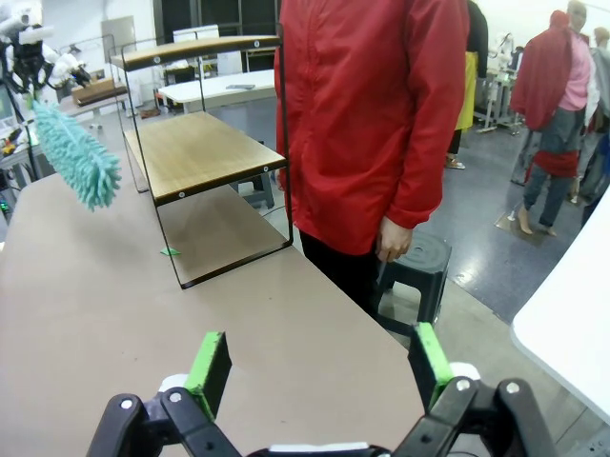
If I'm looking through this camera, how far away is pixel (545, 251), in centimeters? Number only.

184.2

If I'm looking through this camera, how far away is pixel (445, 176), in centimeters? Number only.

269.4

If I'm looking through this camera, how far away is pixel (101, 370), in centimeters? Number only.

38.1

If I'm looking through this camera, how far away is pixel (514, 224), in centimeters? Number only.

210.2

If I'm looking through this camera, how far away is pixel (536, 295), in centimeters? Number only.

47.7

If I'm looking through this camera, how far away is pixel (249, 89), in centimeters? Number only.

179.2

